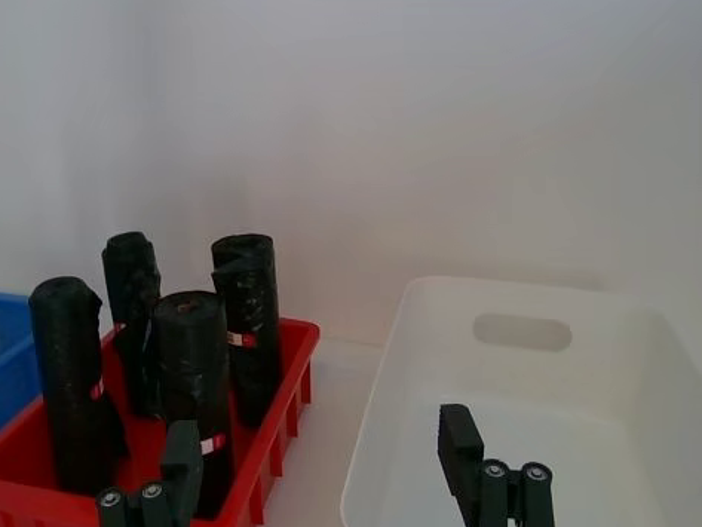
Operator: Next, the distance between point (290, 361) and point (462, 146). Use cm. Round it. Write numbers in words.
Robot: twenty-four centimetres
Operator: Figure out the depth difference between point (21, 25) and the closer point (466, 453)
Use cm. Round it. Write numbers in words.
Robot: forty centimetres
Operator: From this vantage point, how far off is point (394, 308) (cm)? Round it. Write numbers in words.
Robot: sixty centimetres
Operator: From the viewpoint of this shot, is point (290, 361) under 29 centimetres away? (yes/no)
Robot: no
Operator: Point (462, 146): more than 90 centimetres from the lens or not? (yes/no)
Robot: no
